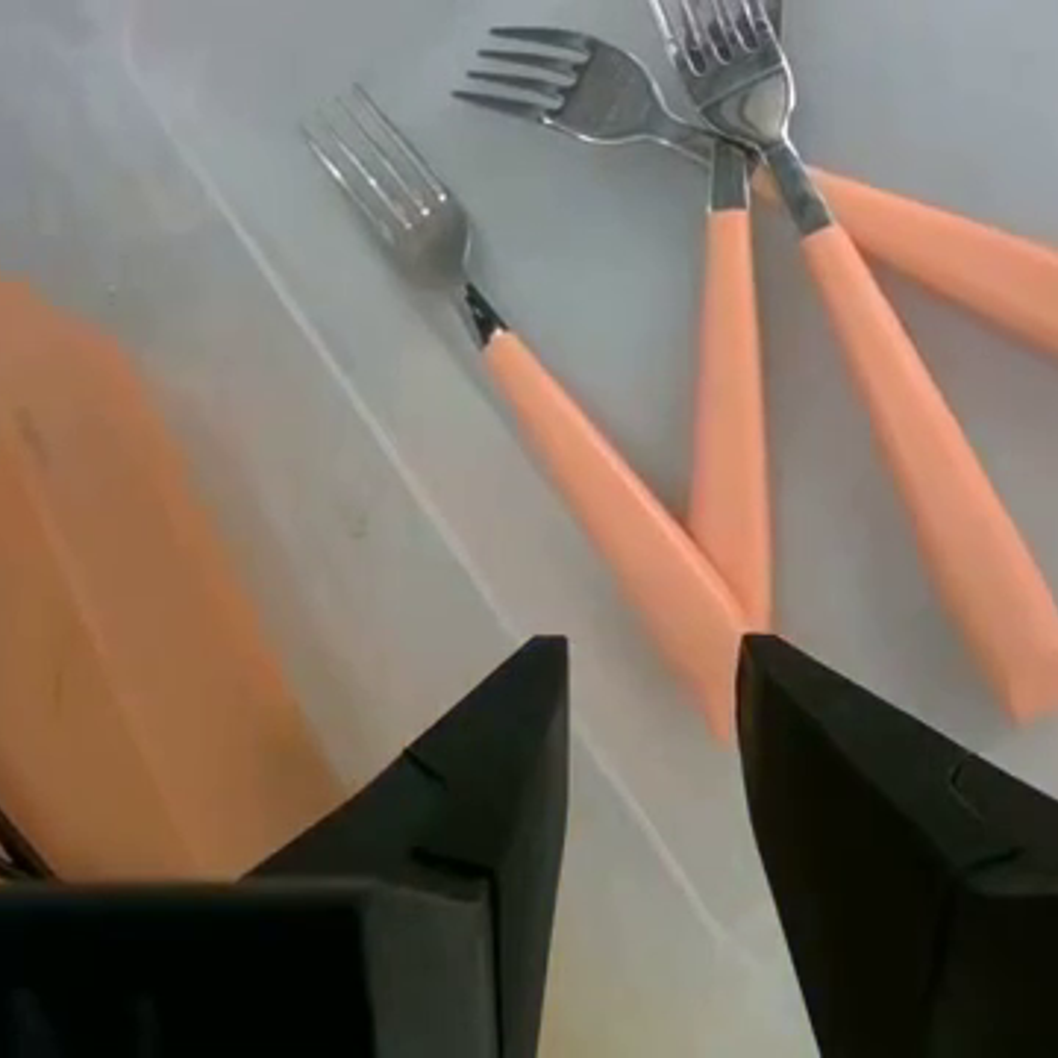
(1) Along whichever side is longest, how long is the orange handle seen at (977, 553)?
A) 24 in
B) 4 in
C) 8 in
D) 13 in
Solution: B)
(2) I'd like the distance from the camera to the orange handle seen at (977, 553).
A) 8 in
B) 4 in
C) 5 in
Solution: A)
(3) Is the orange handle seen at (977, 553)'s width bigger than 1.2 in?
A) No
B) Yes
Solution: A)
